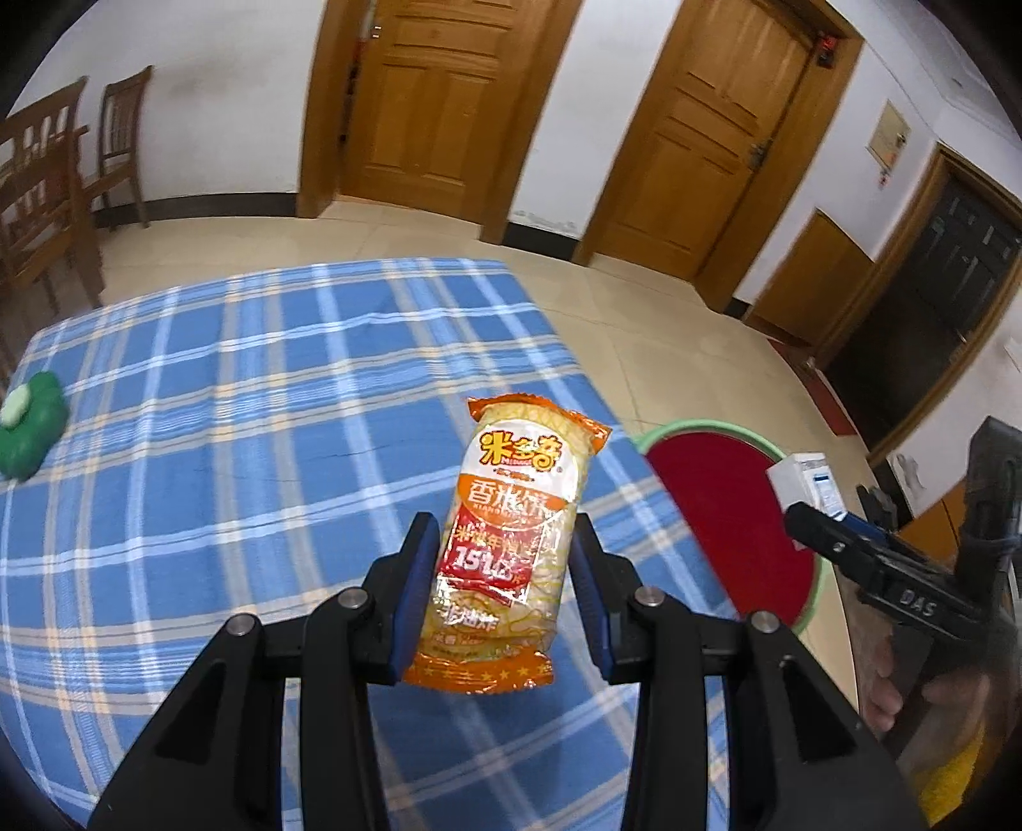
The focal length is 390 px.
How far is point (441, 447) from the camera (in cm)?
23.6
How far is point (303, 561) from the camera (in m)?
0.169
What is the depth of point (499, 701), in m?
0.151
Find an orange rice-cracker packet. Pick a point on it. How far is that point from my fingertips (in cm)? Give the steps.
Where the fingertips would meet: at (506, 525), depth ≈ 13.1 cm
Orange rice-cracker packet: at (495, 601), depth ≈ 9.4 cm
Forward = object depth - fingertip depth = 9.4 - 13.1 = -3.7 cm
Right of the fingertips ≈ -0.3 cm
Down from the fingertips ≈ 1.2 cm
Total distance = √(forward² + right² + down²) = √((-3.7)² + (-0.3)² + 1.2²) = 3.9 cm
